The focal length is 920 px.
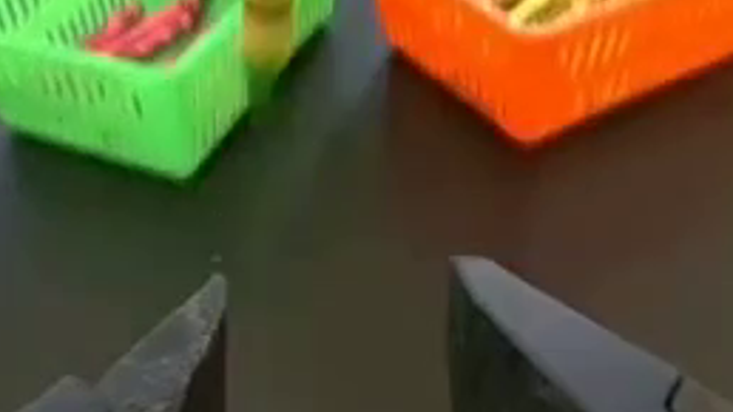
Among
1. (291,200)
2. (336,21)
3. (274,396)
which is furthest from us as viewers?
(336,21)

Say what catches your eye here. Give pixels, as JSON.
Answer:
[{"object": "green bin", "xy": [123, 52]}]

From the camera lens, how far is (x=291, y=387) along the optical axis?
0.264 meters

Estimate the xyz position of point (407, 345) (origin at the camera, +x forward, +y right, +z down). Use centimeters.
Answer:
(27.6, 1.1, 4.0)

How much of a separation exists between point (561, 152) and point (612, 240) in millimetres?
44

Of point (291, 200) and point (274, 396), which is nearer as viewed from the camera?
point (274, 396)

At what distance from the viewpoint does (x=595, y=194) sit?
0.324 m

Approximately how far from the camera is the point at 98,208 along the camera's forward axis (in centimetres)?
31.8

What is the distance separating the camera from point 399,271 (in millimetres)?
297

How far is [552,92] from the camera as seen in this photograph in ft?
1.048

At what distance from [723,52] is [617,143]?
2.48 inches

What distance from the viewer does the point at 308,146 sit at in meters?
0.343

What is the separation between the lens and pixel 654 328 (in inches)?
11.07

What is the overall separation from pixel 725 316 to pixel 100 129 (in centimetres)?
20.9

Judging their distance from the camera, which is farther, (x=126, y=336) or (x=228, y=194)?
(x=228, y=194)

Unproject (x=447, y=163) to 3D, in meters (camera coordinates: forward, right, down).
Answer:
(0.336, 0.027, -0.016)

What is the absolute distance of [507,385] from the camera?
9.0 centimetres

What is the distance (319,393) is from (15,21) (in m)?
0.199
